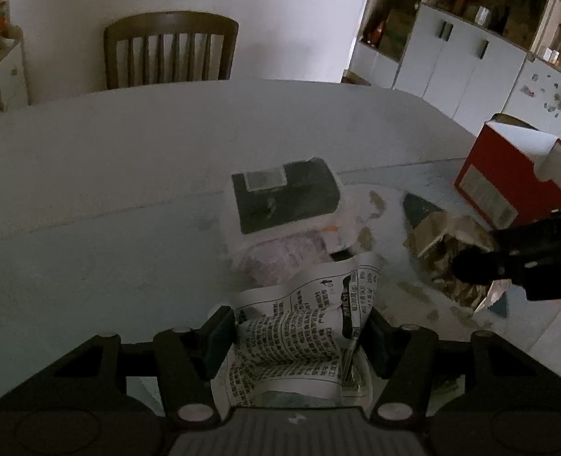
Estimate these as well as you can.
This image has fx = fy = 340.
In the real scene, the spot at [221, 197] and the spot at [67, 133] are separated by 0.25m, point to point.
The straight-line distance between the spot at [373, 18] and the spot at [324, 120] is 2.89m.
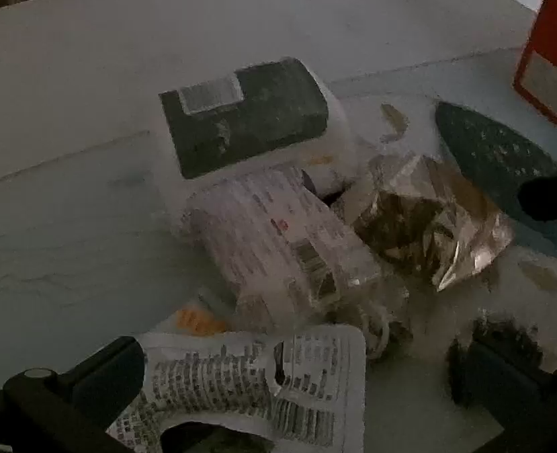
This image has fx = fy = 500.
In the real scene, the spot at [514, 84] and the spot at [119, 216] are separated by 0.37m, point to point.
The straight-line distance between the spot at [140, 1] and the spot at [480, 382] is 0.51m.
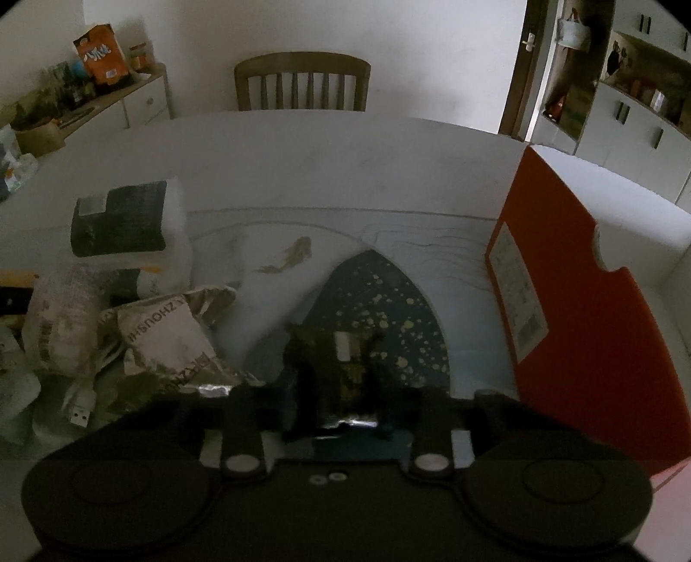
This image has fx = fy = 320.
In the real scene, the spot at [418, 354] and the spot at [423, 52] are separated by 1.13m, point to point.
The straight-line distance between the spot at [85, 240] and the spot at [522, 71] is 3.25m.
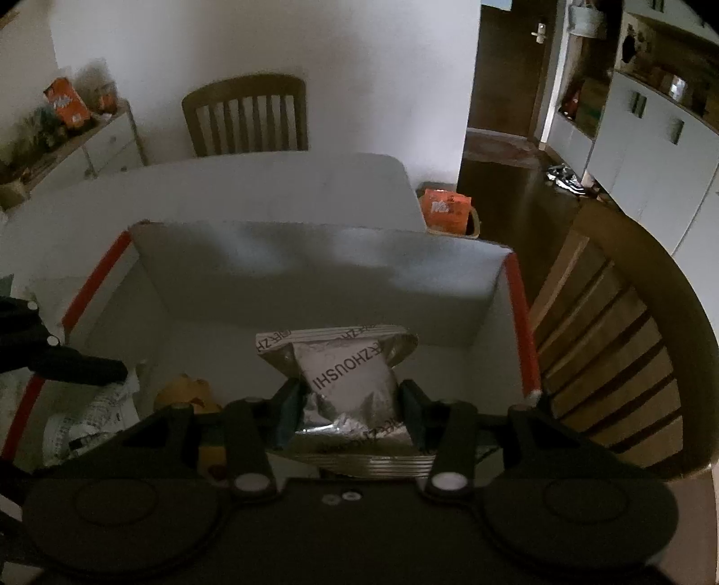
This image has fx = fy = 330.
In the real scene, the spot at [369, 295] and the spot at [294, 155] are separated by 0.37m, point to point.
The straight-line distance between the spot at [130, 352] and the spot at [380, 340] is 0.21m.
